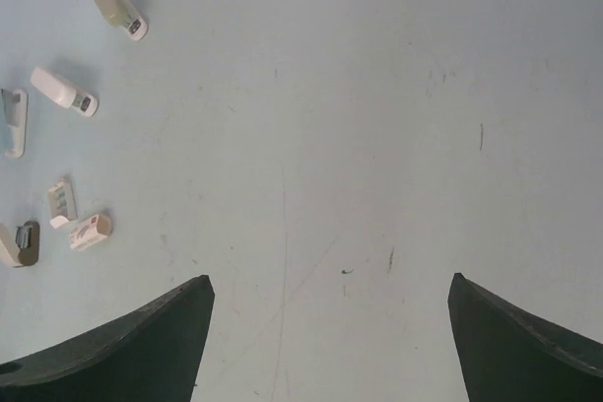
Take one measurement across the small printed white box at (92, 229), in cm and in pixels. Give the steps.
Real size ≈ 5.8 cm
Edges: (70, 241), (110, 221)
Size in pixels = √((110 - 70)² + (241 - 221)²) = 45 px
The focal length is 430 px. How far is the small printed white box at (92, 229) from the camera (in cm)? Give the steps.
Distance from the camera = focal length · real size / size in pixels = 430 · 5.8 / 45 = 55.4 cm
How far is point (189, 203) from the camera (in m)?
0.505
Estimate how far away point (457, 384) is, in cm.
37.3
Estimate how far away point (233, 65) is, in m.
0.506
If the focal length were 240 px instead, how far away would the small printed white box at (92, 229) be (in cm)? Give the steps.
Distance from the camera = focal length · real size / size in pixels = 240 · 5.8 / 45 = 30.9 cm
